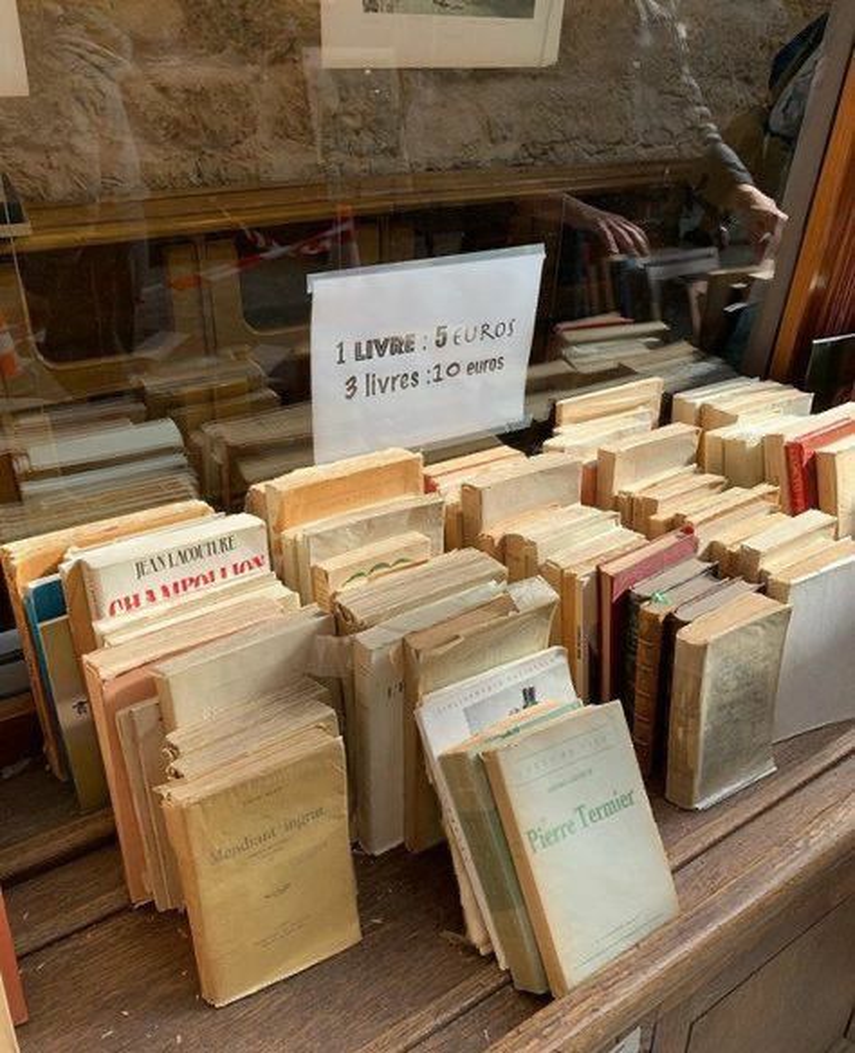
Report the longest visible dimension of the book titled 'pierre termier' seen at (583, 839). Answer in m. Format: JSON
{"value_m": 0.186}
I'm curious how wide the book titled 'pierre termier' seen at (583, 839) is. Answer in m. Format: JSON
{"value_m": 0.109}
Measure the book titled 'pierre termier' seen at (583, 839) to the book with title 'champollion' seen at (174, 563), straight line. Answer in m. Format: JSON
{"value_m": 0.381}
